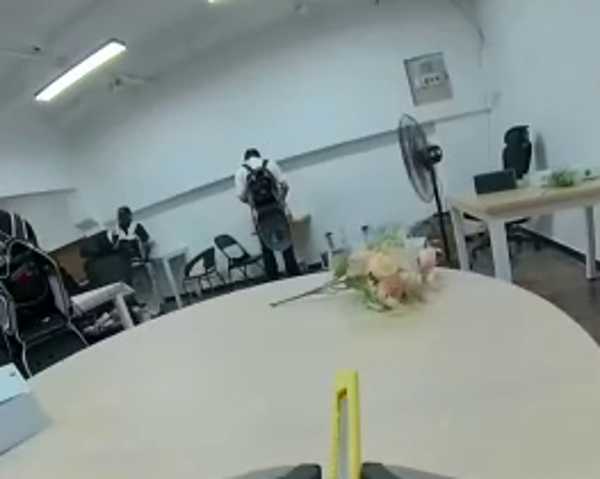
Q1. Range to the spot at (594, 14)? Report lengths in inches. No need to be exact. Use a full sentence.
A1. The spot at (594, 14) lies at roughly 58 in from the camera.

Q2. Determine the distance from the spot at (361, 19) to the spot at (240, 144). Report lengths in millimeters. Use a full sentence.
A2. Between the spot at (361, 19) and the spot at (240, 144), the distance is 2172 mm.

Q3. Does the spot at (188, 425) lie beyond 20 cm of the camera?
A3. Yes.

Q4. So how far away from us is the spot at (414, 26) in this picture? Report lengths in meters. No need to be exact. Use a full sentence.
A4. The distance from the camera to the spot at (414, 26) is 3.75 m.

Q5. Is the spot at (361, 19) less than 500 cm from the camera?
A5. Yes.

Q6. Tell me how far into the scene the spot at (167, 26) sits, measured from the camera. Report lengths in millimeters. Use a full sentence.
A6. The depth of the spot at (167, 26) is 3712 mm.

